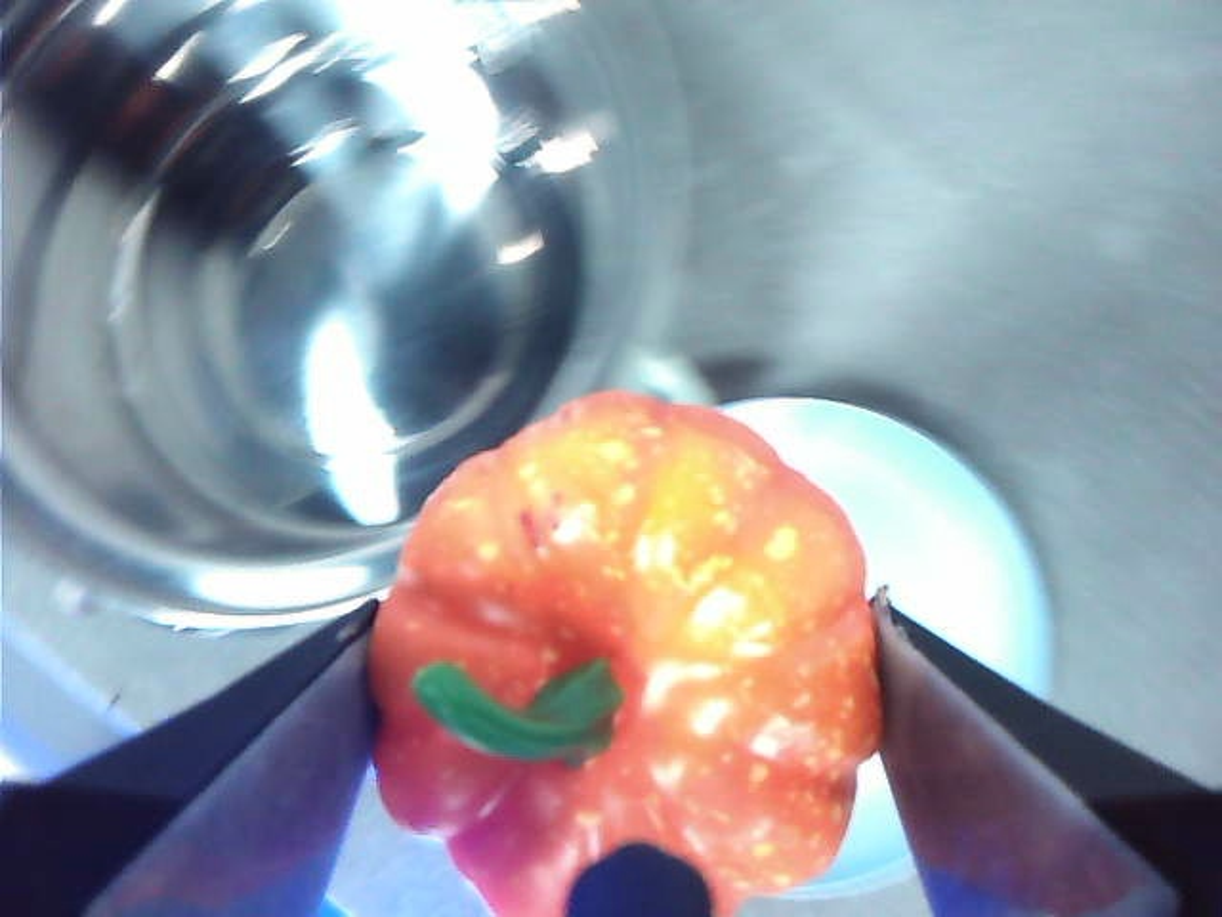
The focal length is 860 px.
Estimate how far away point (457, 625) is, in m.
0.111
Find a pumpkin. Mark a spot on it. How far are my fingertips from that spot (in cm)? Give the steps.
Where the fingertips would meet: at (625, 622), depth ≈ 13.4 cm
Pumpkin: at (631, 650), depth ≈ 11.0 cm
Forward = object depth - fingertip depth = 11.0 - 13.4 = -2.4 cm
Right of the fingertips ≈ 0.1 cm
Down from the fingertips ≈ -0.1 cm
Distance = √(forward² + right² + down²) = √((-2.4)² + 0.1² + (-0.1)²) = 2.4 cm
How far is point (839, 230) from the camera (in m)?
0.383
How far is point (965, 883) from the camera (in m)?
0.097
